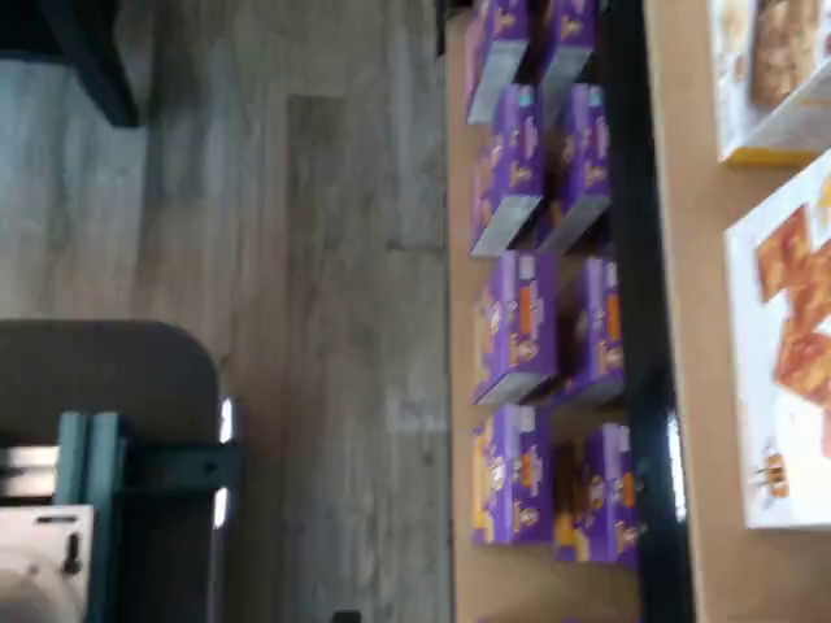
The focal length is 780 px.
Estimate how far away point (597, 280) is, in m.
0.86
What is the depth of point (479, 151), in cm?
106.1
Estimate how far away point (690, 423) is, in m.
0.35
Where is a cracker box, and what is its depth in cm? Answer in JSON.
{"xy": [777, 249], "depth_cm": 33.1}
